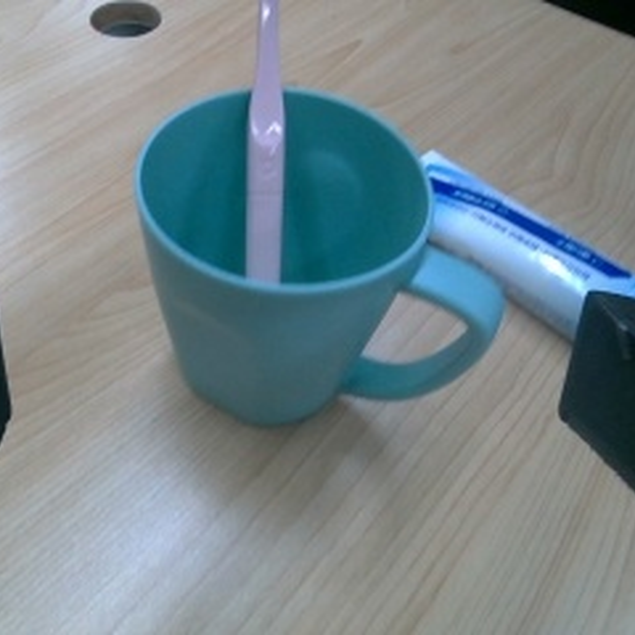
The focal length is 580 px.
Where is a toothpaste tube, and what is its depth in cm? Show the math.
Location: (546, 268)
Opposite edges: (539, 318), (584, 243)
Size in pixels = sqrt((584 - 539)^2 + (318 - 243)^2) = 87 px
True size: about 3.9 cm
Depth = focal length * true size / size in pixels = 580 * 3.9 / 87 = 26.0 cm
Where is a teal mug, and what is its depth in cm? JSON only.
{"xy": [271, 337], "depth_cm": 16.4}
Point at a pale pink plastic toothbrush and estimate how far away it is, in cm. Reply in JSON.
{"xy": [265, 101], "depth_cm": 18.6}
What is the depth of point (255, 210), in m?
0.188
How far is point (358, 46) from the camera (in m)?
0.392
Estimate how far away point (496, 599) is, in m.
0.199
